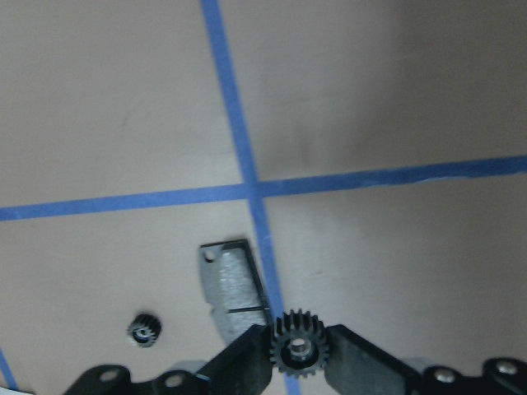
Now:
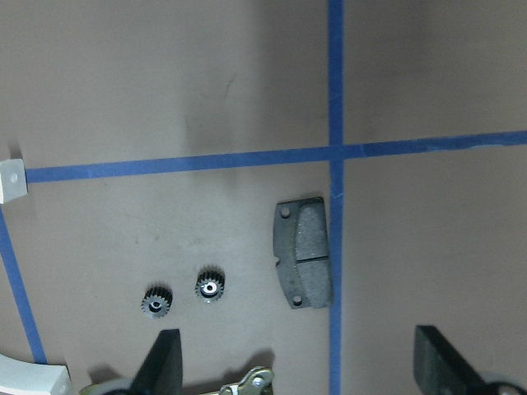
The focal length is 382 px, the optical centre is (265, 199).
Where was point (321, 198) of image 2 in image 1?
[245, 241]
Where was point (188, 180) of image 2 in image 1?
[104, 223]
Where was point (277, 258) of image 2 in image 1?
[210, 305]
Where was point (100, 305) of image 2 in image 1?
[52, 340]
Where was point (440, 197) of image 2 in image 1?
[393, 239]
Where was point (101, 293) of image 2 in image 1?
[50, 329]
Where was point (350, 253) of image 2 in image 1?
[290, 302]
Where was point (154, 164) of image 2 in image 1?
[70, 207]
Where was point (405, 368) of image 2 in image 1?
out of view
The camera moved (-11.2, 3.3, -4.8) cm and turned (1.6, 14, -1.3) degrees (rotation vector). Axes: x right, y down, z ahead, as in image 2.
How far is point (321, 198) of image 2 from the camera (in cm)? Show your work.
Match in image 1: (245, 241)
Lens distortion: small
Without the rotation = (245, 241) rotated by (-1.6, -14, 1.3) degrees = (147, 252)
Disparity in x = 147 − 321 = -174 px
Pixels from centre = 147 − 265 = -118 px
Depth = (focal length × move right − pixels from centre × move ahead) / disparity = (382 × (-11.2) − (-118) × (-4.8)) / (-174) = (-4278.4 − 566.4) / (-174) = -4844.8 / (-174) = 27.8 cm
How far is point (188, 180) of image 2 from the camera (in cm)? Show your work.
Match in image 1: (104, 223)
Lens distortion: small
Without the rotation = (104, 223) rotated by (-1.6, -14, 1.3) degrees = (-23, 233)
Disparity in x = -23 − 188 = -211 px
Pixels from centre = -23 − 265 = -288 px
Depth = (focal length × move right − pixels from centre × move ahead) / disparity = (382 × (-11.2) − (-288) × (-4.8)) / (-211) = (-4278.4 − 1382.4) / (-211) = -5660.8 / (-211) = 26.8 cm
